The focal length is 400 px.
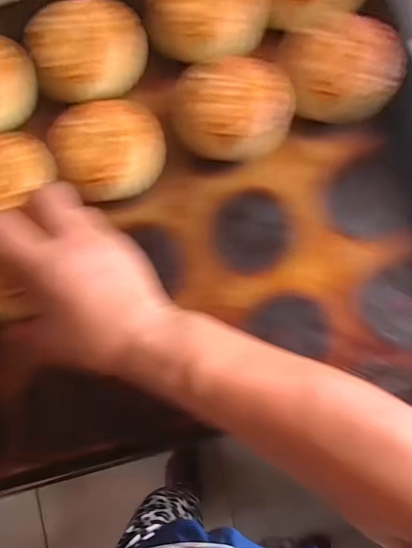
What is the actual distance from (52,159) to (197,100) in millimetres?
127

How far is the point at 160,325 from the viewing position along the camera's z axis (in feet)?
0.80

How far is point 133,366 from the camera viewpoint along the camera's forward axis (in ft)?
0.75

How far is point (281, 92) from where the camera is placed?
37.8 cm

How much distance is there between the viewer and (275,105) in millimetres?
373

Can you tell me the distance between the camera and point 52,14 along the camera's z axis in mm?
381

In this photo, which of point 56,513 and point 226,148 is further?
point 56,513

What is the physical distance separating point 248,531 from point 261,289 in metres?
1.06

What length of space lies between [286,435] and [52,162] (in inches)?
11.47

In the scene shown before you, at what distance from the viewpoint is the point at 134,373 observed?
0.23 m

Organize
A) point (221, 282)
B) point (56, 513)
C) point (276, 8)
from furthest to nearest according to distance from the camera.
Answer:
point (56, 513), point (276, 8), point (221, 282)

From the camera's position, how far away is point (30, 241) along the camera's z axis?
0.805 ft

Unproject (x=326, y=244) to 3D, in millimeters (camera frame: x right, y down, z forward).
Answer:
(93, -15, 363)

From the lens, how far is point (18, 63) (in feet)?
1.27

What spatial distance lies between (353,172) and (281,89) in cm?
8.7

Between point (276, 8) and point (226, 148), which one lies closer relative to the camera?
point (226, 148)

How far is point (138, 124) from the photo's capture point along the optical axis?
1.205ft

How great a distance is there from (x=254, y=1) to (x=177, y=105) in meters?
0.11

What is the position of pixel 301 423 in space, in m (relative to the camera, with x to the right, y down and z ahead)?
(0.050, 0.083, 0.212)

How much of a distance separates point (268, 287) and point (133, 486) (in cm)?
114.8

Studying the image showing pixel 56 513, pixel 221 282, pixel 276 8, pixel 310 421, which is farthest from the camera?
pixel 56 513

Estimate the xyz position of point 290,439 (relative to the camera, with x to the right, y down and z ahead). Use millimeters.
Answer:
(45, 92, 212)
